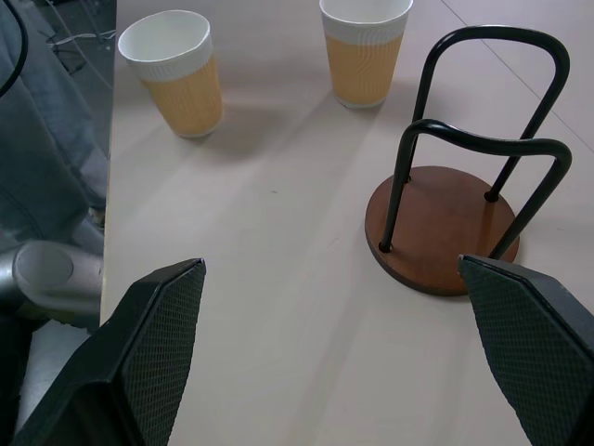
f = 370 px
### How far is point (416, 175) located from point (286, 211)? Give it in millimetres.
104

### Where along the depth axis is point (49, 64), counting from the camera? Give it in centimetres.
67.9

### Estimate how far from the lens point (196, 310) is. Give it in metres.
0.094

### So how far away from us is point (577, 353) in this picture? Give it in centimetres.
6.1

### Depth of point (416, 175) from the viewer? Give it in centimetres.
28.2

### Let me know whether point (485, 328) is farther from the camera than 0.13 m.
No.

